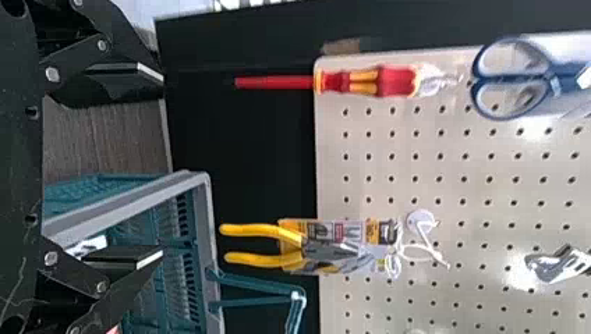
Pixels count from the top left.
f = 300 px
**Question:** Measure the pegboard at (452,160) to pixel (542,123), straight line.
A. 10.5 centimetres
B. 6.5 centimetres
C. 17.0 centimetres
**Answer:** A.

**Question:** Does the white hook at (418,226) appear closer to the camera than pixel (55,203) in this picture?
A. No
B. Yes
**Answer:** A.

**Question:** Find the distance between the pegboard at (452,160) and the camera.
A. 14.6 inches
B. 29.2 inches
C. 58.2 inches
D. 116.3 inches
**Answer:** A.

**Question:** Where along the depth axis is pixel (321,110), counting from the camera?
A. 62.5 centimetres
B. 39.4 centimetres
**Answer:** B.

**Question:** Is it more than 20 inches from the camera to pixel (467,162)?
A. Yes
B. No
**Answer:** B.

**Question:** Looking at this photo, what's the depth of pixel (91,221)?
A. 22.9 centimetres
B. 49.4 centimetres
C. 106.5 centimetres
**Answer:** A.

